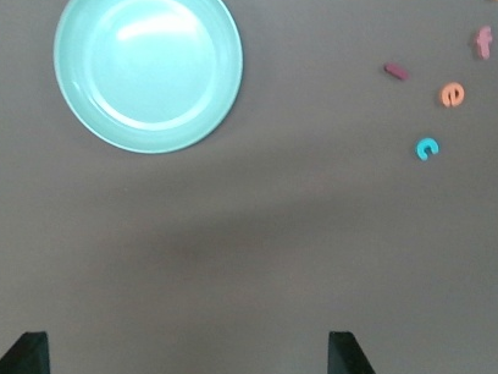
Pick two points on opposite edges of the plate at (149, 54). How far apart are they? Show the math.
Physical span ≈ 19.8 cm
Edges: (54, 57), (242, 57)
Apparent span = 242 - 54 = 188 px
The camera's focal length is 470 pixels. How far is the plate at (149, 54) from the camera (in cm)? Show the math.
Distance = focal length × physical span / apparent span = 470 × 19.8 / 188 = 49.5 cm
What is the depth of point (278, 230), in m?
0.565
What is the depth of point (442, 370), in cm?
60.8
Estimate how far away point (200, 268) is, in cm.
57.3
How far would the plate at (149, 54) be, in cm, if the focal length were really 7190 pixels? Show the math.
Distance = focal length × physical span / apparent span = 7190 × 19.8 / 188 = 757.2 cm
